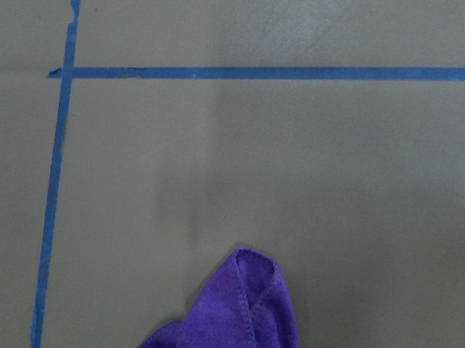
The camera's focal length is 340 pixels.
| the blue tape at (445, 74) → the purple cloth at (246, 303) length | 22.3 cm. |
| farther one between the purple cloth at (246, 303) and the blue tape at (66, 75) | The blue tape. |
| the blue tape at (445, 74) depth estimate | 24.9 cm. |
